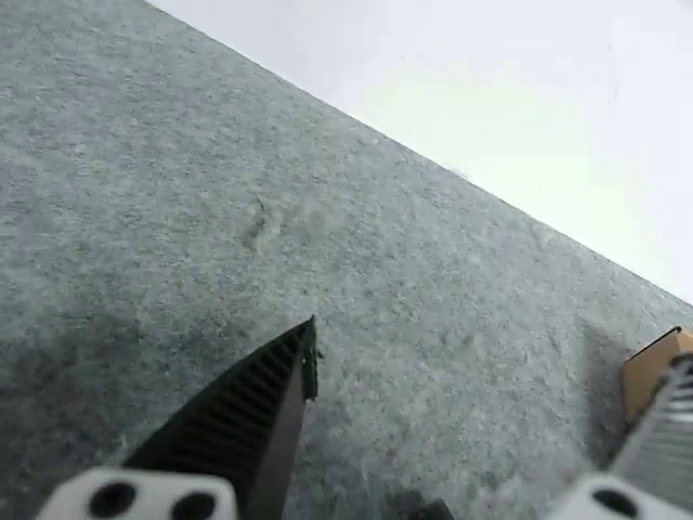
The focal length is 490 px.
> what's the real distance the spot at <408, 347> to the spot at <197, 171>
About 16.8 cm
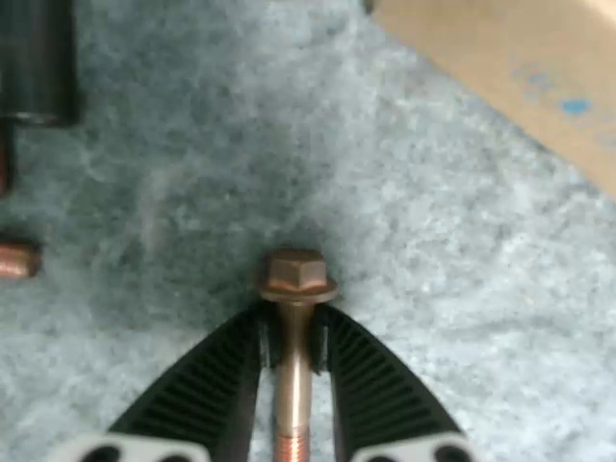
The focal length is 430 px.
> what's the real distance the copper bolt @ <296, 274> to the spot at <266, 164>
About 3.0 cm
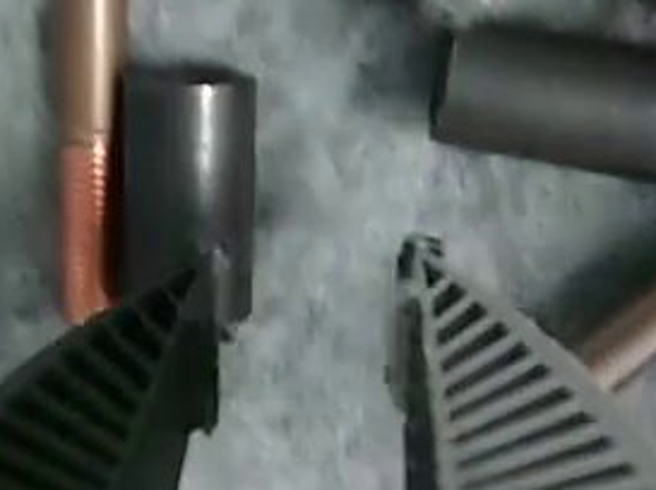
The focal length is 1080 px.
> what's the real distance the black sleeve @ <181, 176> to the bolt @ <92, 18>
About 2.5 cm
